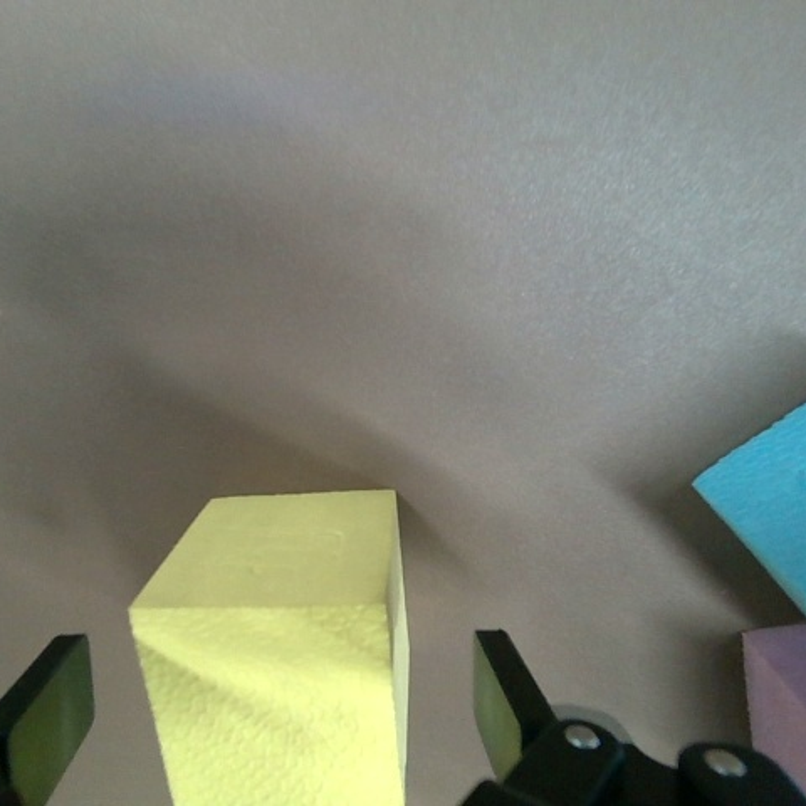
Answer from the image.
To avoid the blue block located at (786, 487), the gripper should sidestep left.
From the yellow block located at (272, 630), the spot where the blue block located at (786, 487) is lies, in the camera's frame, 12 cm to the right, 3 cm up and 2 cm forward.
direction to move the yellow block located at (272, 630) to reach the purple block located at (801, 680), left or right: right
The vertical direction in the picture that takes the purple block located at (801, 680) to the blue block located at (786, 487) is up.
